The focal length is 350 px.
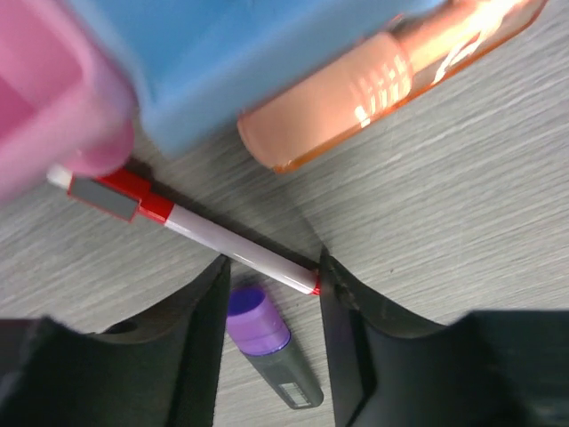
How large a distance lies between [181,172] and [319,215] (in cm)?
5.4

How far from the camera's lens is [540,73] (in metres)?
0.102

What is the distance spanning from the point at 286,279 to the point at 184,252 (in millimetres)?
45

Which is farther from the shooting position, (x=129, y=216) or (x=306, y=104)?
(x=129, y=216)

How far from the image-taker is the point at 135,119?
0.370 feet

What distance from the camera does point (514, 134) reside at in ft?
0.373

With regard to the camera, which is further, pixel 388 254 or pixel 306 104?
pixel 388 254

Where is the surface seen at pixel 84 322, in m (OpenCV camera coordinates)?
(-0.106, 0.056, 0.182)

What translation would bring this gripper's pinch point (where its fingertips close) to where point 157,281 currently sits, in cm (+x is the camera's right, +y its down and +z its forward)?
(-5.6, 1.2, 1.2)

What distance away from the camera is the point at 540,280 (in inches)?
6.15

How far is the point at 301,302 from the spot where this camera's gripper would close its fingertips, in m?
0.032

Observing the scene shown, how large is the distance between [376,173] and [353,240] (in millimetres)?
32

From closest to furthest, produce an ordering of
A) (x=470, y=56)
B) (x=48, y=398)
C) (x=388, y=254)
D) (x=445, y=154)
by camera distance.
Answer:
(x=48, y=398) → (x=470, y=56) → (x=445, y=154) → (x=388, y=254)

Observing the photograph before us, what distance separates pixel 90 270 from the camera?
15.8cm

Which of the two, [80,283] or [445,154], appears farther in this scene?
[80,283]

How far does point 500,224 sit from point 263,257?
9.5 centimetres

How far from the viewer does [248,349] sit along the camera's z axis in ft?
0.536

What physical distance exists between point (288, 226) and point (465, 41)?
8.4 cm

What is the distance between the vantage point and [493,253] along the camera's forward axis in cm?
14.6

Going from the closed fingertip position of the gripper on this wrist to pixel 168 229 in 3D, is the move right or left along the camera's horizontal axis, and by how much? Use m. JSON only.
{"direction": "left", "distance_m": 0.044}

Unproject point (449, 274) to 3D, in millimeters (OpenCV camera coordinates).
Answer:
(73, 26, 154)

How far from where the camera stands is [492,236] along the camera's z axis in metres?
0.141

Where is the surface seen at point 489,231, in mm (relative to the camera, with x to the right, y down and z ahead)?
(82, 7, 139)

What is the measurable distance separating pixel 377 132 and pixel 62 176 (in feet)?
0.347

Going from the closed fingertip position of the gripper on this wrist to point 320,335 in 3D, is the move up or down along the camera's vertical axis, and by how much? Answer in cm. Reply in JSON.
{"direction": "down", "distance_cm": 4.6}

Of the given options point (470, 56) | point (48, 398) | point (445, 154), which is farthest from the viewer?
point (445, 154)

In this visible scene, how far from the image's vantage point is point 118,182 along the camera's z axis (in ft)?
0.389
